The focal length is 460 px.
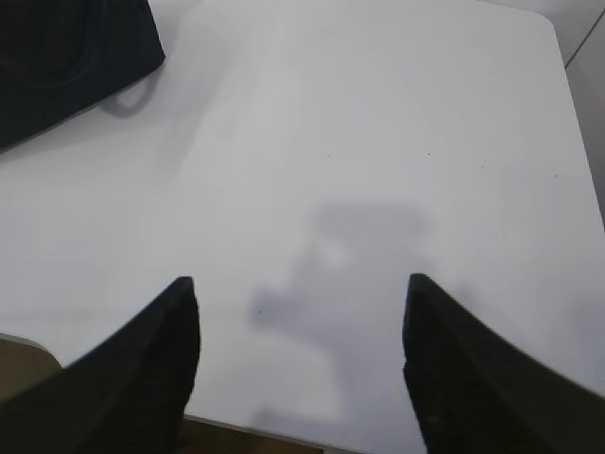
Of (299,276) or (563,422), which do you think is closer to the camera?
(563,422)

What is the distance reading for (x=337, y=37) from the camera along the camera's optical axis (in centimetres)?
56.4

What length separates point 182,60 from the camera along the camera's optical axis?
1.680 feet

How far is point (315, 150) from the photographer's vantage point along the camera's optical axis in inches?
18.07

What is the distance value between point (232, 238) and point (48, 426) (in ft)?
1.091

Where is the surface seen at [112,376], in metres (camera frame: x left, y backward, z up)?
(0.031, -0.074, -0.027)

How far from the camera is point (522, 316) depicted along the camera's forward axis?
383 millimetres

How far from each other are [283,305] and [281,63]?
290 millimetres

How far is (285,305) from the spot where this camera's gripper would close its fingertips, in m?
0.249

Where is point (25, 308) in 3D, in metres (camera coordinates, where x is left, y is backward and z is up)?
(0.204, -0.341, -0.072)

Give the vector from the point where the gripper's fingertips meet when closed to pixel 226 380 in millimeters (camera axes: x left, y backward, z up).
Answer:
(54, -207, -95)

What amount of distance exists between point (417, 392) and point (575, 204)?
428 millimetres

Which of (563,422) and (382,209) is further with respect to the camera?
(382,209)

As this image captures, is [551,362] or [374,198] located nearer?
[551,362]

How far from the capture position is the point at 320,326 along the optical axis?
358mm

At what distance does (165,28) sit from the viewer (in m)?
0.537

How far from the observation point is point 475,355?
81 millimetres

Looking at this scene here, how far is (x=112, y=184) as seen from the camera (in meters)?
0.409

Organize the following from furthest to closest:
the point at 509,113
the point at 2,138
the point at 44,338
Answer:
the point at 509,113
the point at 2,138
the point at 44,338

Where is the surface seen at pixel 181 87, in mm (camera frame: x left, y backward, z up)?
(129, -486, 127)

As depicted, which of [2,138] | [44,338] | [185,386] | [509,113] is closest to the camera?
[185,386]

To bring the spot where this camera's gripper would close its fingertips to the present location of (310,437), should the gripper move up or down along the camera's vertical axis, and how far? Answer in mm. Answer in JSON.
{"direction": "down", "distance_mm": 128}

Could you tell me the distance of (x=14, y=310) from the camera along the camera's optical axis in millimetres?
339

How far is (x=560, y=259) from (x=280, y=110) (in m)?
0.302

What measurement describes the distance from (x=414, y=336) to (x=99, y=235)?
33.3cm

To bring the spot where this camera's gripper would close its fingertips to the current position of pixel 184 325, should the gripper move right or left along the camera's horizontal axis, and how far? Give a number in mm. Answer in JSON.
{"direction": "left", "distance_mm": 25}

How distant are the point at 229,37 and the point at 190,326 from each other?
1.620ft
